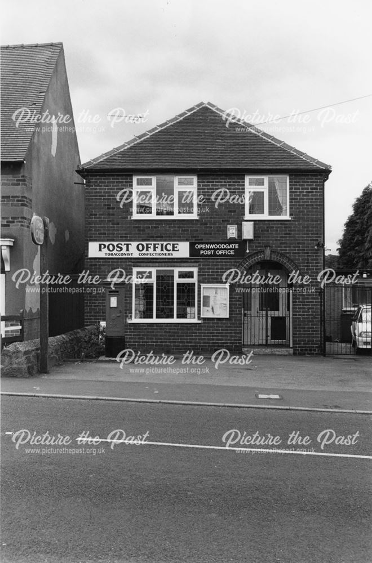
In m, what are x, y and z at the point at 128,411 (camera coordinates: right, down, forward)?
(-0.91, 2.07, 8.62)

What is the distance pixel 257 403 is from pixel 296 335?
7.74 metres

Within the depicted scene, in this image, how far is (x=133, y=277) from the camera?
17281 millimetres

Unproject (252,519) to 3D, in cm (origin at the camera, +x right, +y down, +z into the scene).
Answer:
(54, 194, 443)

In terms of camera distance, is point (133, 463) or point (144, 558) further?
point (133, 463)

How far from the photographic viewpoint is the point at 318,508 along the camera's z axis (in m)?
4.70

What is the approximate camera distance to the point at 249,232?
16953 millimetres

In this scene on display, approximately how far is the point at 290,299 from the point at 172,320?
152 inches

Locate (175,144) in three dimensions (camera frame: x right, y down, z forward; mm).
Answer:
(-364, -4540, 18000)

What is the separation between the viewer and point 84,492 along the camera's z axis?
4941 mm

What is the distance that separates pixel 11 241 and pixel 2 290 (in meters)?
1.31

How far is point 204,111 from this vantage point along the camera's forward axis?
19.0m

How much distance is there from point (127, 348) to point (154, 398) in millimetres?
7486

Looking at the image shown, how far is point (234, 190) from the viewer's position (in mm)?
17281

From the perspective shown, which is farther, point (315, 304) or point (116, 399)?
point (315, 304)

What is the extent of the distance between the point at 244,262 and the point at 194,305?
211 cm

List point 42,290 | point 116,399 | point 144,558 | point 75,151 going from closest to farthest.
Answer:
point 144,558 → point 116,399 → point 42,290 → point 75,151

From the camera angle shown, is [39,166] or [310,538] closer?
[310,538]

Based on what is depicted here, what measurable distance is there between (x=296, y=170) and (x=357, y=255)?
41.9 metres

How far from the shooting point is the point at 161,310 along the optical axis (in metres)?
17.3

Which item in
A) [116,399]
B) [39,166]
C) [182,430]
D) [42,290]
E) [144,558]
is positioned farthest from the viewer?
[39,166]

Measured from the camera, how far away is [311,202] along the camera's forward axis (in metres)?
17.2

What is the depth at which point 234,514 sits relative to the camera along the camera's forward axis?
4520 mm
